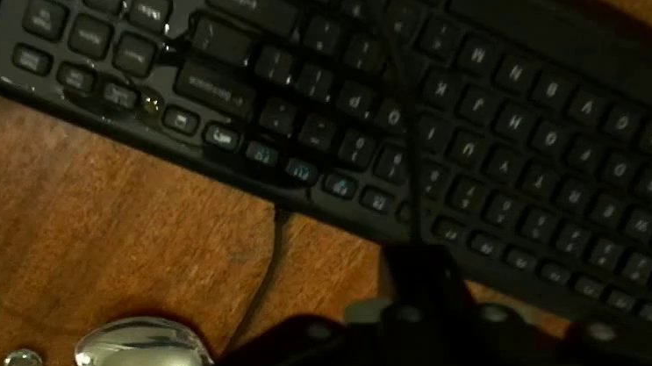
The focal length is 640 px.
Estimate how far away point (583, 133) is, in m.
0.295
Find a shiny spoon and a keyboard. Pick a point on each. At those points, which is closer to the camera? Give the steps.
Shiny spoon: pixel (142, 354), depth ~ 31.2 cm
Keyboard: pixel (158, 17), depth ~ 26.4 cm
Comparison: 26.4 < 31.2
Closer to the camera: keyboard
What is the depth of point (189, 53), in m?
0.272
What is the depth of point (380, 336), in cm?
12.1
